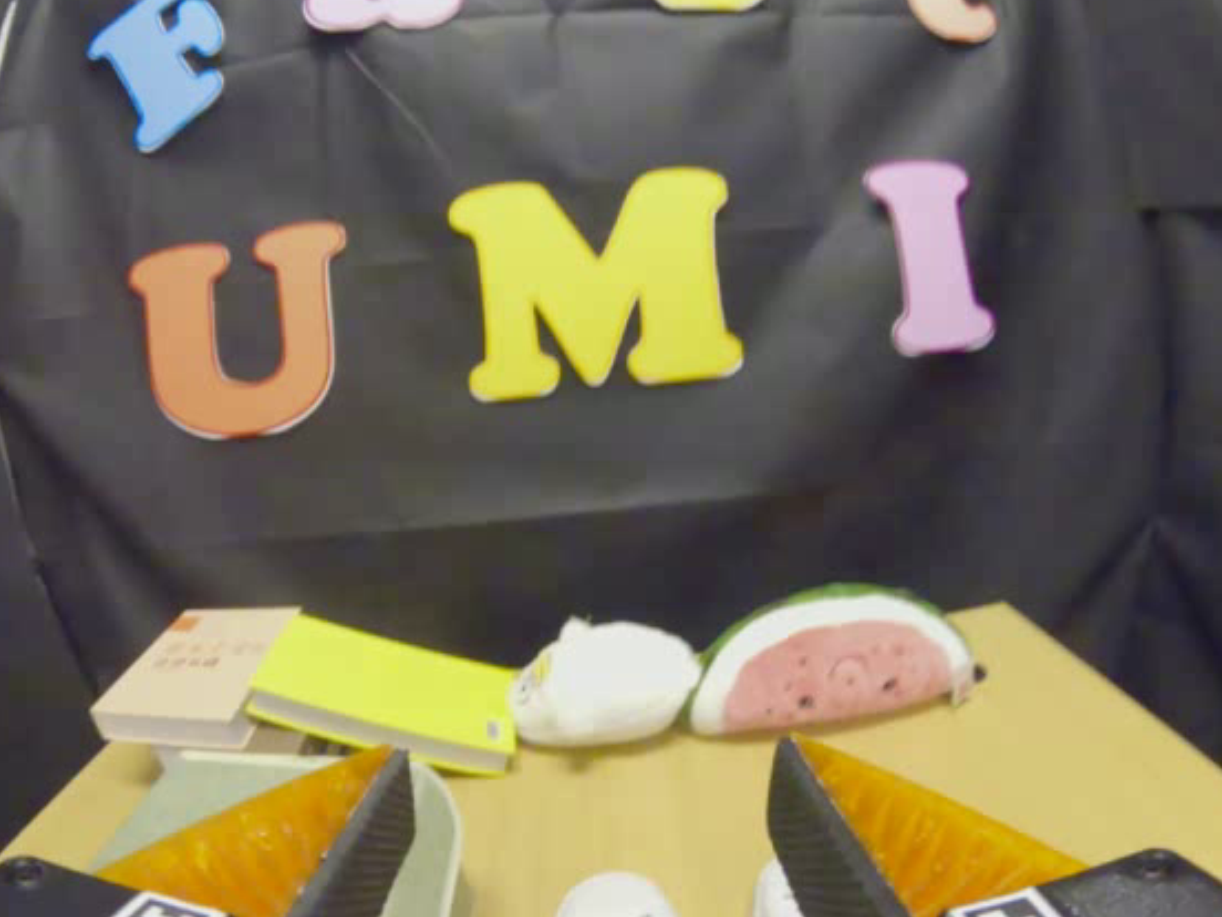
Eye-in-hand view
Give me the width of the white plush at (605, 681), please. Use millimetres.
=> About 175 millimetres
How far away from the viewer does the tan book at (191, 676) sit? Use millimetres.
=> About 565 millimetres
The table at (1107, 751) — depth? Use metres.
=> About 0.469 metres
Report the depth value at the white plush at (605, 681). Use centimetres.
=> About 62.5 centimetres
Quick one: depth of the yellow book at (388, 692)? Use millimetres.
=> About 618 millimetres
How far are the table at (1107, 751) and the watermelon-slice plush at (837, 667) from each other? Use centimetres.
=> About 29.4 centimetres
